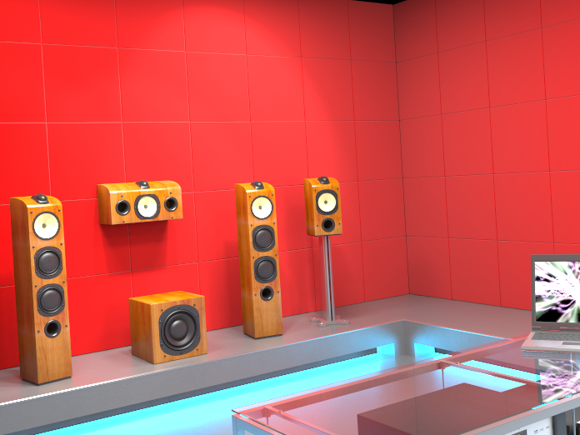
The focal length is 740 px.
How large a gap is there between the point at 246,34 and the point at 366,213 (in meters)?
1.77

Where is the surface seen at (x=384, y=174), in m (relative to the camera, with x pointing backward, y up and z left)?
(-6.24, 0.36, -0.80)

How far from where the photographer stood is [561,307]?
2.66 m

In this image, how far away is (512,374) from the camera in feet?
7.24

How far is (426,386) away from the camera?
7.03 ft

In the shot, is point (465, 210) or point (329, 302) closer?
point (329, 302)

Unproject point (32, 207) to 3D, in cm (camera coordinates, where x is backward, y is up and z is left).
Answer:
(-409, 6, 142)

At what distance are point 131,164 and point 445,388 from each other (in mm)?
3359

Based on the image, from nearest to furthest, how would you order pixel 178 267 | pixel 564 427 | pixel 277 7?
pixel 564 427
pixel 178 267
pixel 277 7

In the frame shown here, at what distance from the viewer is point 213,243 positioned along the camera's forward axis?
534 cm

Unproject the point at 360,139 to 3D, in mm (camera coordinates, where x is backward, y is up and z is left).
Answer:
(-6094, 646, -584)

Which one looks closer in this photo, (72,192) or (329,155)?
(72,192)

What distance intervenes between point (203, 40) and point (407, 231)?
241 centimetres

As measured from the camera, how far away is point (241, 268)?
16.8 ft

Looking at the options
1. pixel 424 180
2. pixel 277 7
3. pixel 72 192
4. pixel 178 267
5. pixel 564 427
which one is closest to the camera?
pixel 564 427

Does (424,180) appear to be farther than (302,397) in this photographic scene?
Yes

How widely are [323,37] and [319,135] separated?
795mm

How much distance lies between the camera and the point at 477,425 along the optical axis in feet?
5.89

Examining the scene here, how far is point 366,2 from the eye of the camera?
611cm

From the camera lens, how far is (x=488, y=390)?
6.78 ft

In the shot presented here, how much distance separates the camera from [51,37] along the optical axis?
15.3ft

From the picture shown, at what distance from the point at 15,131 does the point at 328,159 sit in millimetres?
2421

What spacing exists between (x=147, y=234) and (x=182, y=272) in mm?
375
